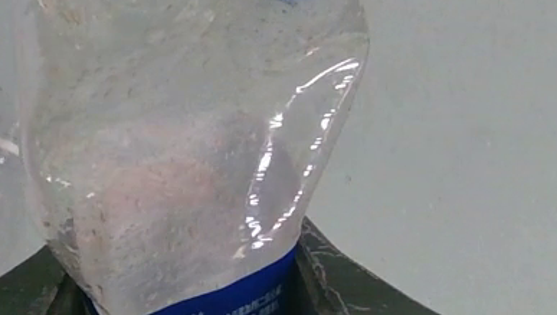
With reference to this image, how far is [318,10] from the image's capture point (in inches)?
3.97

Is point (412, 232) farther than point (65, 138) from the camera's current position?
Yes

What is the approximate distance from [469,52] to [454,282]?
0.117 m

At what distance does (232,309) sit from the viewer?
4.00 inches

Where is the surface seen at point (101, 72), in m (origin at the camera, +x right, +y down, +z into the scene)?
(-0.026, -0.012, 0.087)

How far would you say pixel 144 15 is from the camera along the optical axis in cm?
9.0

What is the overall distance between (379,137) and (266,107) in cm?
24.6

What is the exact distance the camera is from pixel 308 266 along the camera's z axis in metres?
0.103

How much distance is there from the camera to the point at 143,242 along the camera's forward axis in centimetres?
8.9

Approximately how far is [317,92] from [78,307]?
0.050 m

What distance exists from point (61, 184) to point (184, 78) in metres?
0.024

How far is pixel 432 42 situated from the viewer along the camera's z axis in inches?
13.20

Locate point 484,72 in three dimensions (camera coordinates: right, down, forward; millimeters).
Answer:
(103, -44, 327)

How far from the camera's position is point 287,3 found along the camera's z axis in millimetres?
97

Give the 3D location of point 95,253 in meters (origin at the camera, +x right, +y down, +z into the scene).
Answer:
(-0.026, 0.014, 0.087)

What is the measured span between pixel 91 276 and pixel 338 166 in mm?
258

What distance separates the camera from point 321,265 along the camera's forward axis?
4.11 inches

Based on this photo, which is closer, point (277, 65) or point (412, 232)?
point (277, 65)

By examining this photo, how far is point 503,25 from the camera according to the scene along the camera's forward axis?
0.327 m

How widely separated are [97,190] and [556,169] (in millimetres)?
278

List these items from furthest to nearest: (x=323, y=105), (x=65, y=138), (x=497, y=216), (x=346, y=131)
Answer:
1. (x=346, y=131)
2. (x=497, y=216)
3. (x=323, y=105)
4. (x=65, y=138)

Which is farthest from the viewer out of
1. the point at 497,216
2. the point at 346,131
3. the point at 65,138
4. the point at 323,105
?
the point at 346,131

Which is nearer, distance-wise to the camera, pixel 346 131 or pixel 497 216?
pixel 497 216
